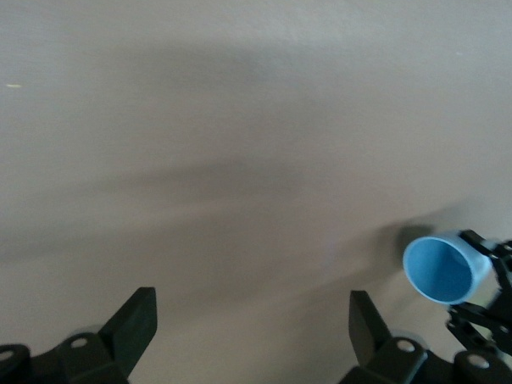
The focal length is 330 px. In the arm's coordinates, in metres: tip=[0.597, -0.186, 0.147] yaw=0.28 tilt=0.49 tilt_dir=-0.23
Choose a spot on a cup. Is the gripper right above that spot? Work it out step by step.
Cup: at (445, 269)
Where the gripper would land: (190, 207)
Offset right in the image ~ 0.326 m
Offset up in the image ~ -0.146 m
Image right, in the arm's axes = (cos(yaw), sin(yaw)) = (cos(0.28), sin(0.28)) = (0.961, 0.276)
Image up, in the arm's axes = (-sin(yaw), cos(yaw)) = (-0.276, 0.961)
Move = offset right * image right + offset up * image up = 0.326 * (0.961, 0.276) + (-0.146) * (-0.276, 0.961) = (0.354, -0.050) m
Target = tip + move = (0.597, -0.186) + (0.354, -0.050) = (0.951, -0.236) m
Length of the move = sqrt(0.354**2 + (-0.050)**2) = 0.358 m
Lined up (within 0.02 m)? 0.358 >= 0.02, so no
